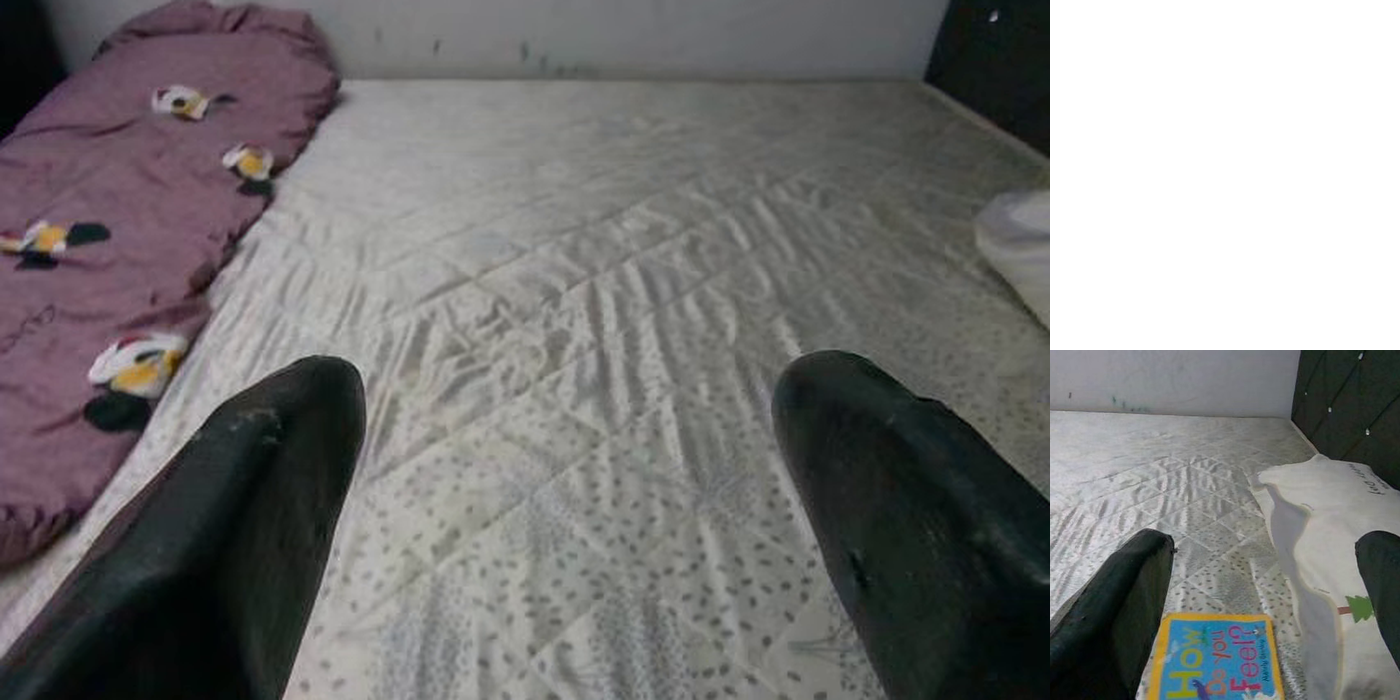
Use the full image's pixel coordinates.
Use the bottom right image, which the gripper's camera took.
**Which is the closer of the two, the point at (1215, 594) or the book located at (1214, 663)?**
The book located at (1214, 663).

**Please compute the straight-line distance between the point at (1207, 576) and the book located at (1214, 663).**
19cm.

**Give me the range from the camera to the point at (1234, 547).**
69cm.

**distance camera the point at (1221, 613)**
54cm.

